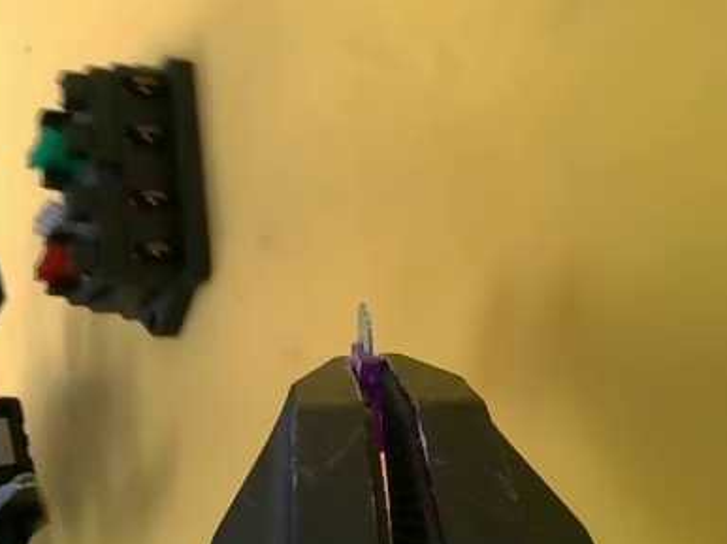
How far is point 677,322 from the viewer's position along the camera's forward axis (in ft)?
0.298

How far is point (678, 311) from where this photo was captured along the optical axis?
3.58 inches

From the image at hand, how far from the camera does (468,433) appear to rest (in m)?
0.078

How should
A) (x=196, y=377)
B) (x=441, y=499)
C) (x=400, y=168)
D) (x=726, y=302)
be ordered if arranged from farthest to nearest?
(x=196, y=377) → (x=400, y=168) → (x=726, y=302) → (x=441, y=499)

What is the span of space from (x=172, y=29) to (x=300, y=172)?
87mm

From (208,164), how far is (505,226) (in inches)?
4.16

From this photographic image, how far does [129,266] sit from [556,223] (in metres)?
0.123

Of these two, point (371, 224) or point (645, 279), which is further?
point (371, 224)

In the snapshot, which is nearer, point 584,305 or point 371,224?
point 584,305

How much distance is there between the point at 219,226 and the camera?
0.190 metres

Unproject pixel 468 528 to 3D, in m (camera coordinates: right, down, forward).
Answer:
(0.009, 0.023, 0.065)

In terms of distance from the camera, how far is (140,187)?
0.647 feet

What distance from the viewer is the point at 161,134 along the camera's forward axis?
0.668 ft

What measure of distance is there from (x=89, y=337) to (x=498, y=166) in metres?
0.185

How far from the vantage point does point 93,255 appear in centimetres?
19.2

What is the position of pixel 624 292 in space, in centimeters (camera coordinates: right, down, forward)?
(3.3, 0.3, 9.6)

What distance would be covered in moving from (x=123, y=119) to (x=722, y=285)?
161 millimetres

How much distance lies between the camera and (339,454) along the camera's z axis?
0.071 metres

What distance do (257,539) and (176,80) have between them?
0.551 feet

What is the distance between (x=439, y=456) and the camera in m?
0.073

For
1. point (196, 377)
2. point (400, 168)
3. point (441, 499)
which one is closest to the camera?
point (441, 499)

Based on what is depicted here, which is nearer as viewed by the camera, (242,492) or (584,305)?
(242,492)

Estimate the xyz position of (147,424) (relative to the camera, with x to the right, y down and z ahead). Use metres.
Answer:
(-0.066, 0.046, 0.219)
